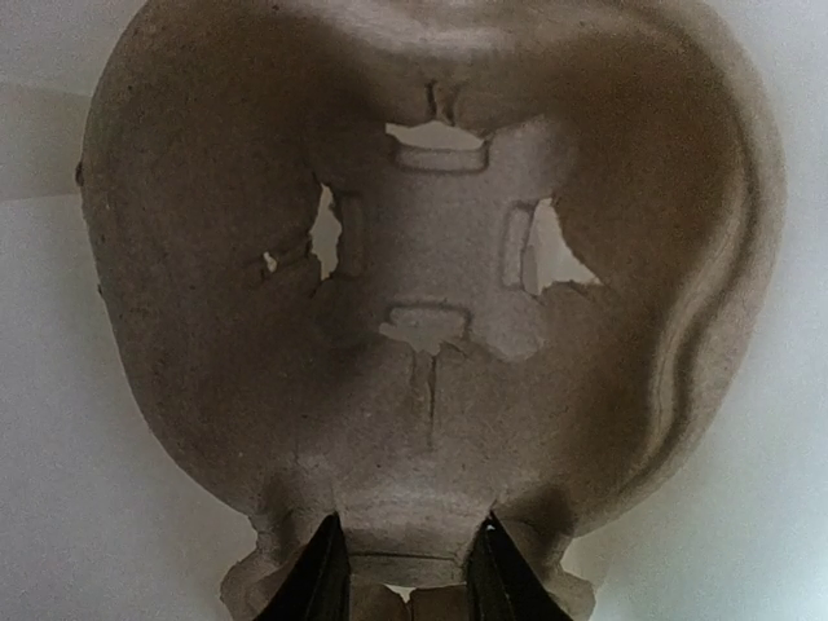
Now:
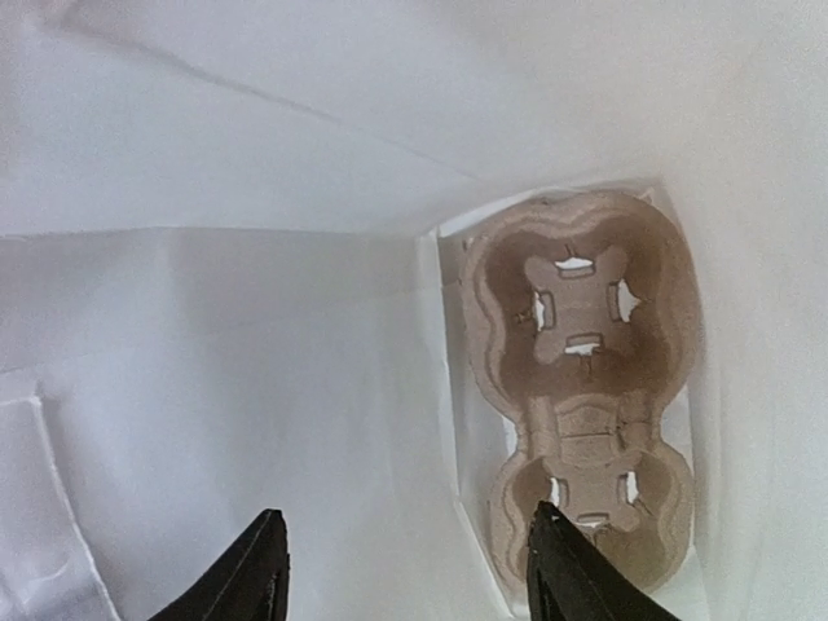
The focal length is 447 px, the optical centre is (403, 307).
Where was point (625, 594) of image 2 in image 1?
on the gripper
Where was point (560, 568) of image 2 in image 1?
on the gripper
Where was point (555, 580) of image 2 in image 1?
on the gripper
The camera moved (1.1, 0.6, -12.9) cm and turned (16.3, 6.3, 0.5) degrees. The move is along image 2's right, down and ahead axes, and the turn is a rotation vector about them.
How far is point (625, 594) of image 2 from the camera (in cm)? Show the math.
Same point in image 1: it moves with the camera, so can't triangulate
Depth by eye ≈ 5.6 cm
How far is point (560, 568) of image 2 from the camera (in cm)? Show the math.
Same point in image 1: it moves with the camera, so can't triangulate
Depth by eye ≈ 7.2 cm
